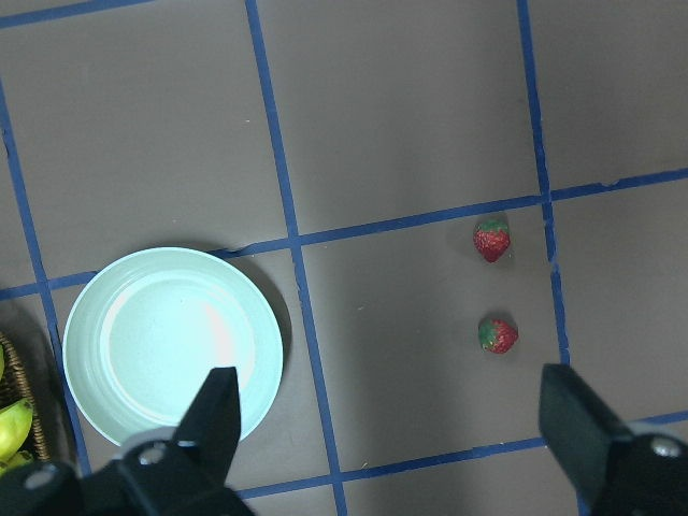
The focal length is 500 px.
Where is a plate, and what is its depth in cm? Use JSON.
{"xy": [168, 314], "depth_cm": 45.2}
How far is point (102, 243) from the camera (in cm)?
45.0
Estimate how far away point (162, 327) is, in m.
0.452
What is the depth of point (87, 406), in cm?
43.9
